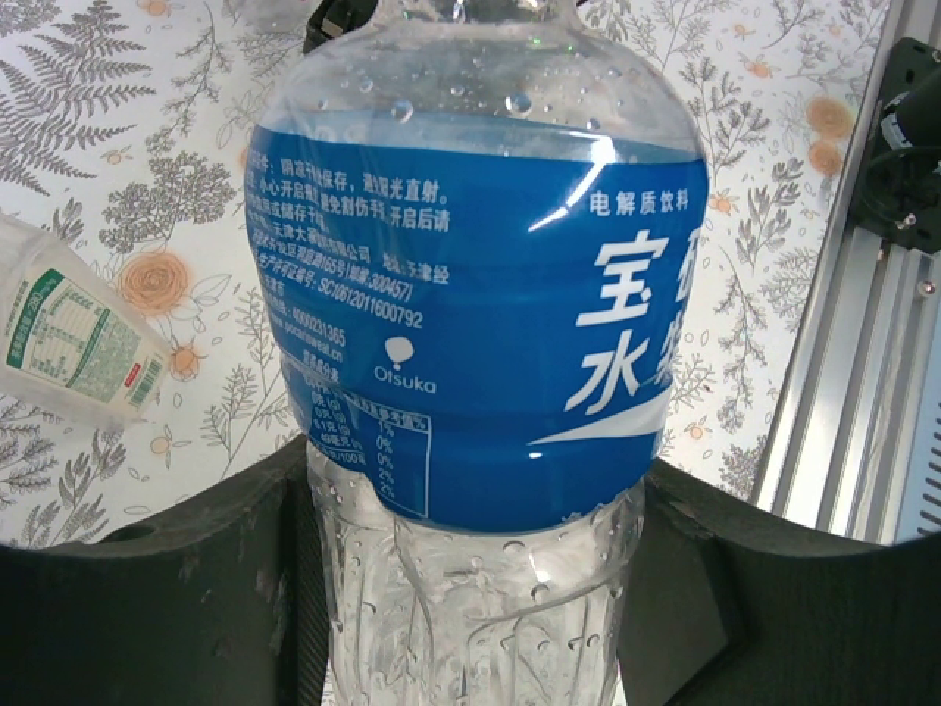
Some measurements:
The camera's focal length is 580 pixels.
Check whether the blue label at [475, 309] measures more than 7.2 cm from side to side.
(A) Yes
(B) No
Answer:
(B)
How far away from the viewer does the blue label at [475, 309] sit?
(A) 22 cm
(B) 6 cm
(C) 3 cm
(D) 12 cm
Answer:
(B)
